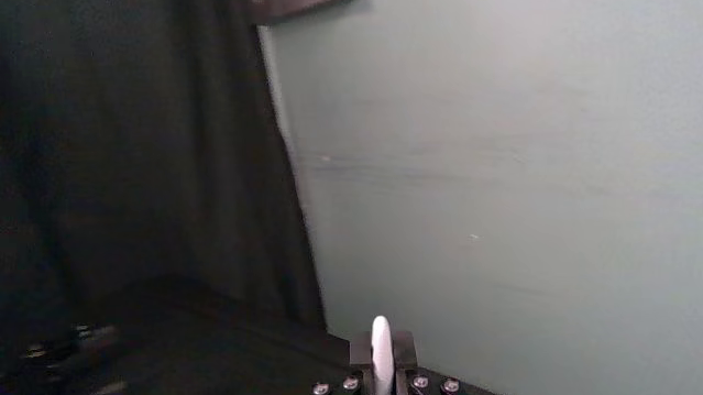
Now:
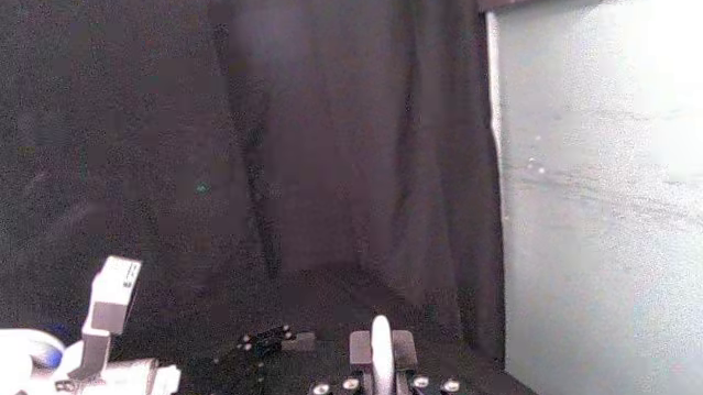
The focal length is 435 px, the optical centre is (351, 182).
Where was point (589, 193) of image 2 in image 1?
[362, 171]
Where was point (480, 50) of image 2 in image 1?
[258, 58]
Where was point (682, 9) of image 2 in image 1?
[396, 21]
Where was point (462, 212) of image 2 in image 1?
[267, 207]
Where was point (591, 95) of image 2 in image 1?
[350, 90]
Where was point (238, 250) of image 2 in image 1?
[27, 286]
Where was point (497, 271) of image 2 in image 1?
[306, 253]
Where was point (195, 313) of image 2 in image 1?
out of view
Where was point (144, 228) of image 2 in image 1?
out of view
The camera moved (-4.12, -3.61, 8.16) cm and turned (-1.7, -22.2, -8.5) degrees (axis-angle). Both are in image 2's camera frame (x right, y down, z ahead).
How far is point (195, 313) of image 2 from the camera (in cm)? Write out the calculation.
In image 1: out of view, so can't triangulate
Depth: about 79.3 cm
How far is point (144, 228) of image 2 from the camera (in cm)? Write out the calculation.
In image 1: out of view, so can't triangulate
Depth: about 76.3 cm
